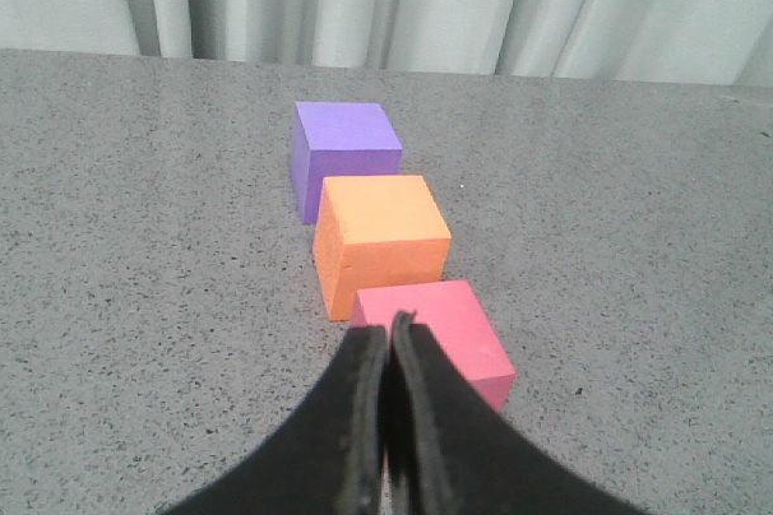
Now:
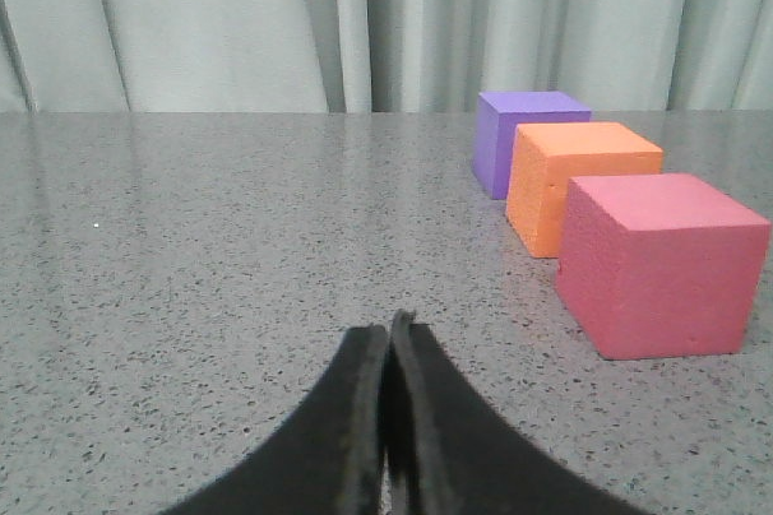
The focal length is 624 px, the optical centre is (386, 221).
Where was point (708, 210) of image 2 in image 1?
[466, 354]
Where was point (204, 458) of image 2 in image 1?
out of view
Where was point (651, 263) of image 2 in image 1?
hidden
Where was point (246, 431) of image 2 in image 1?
out of view
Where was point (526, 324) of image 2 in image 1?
hidden
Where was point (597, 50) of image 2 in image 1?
[434, 8]
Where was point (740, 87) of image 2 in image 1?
[563, 56]
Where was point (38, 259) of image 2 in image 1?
out of view
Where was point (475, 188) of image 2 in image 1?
[288, 204]
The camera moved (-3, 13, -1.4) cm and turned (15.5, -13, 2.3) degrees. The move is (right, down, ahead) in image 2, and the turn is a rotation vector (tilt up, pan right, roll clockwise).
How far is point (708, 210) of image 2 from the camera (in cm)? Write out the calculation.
In image 1: (466, 354)
Lens distortion: small
Without the rotation = (466, 354) rotated by (-15.5, 13, -2.3) degrees = (645, 555)
Shift in y = 555 - 210 = 345 px
Pixels from centre = 555 - 221 = 334 px
Depth = (focal length * move down - pixels from centre * move ahead) / shift = (624 * 13 - 334 * (-1.4)) / 345 = (8112 - (-467.6)) / 345 = 8579.6 / 345 = 24.9 cm
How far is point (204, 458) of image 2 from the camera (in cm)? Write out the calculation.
In image 1: out of view, so can't triangulate
Depth ≈ 20.7 cm
